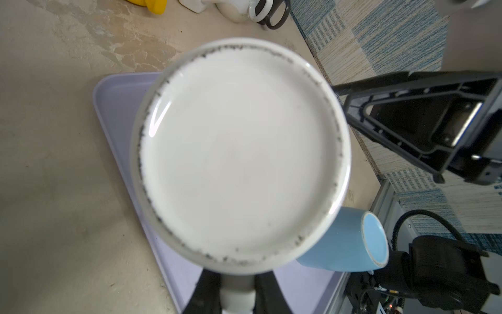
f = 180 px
Carrying the mugs to the tray seen at <113, 89> means a horizontal move to the left in the frame.
The white mug, when compared with the tray seen at <113, 89> in the photo, sits on the right.
Considering only the image's vertical axis, the way the white mug lies from the mugs is down.
Pushing the white mug to the tray seen at <113, 89> moves it, in depth from the camera, farther
The vertical direction in the picture that takes the mugs to the tray seen at <113, 89> is down.
toward the white mug, the camera-relative depth direction for the mugs: closer
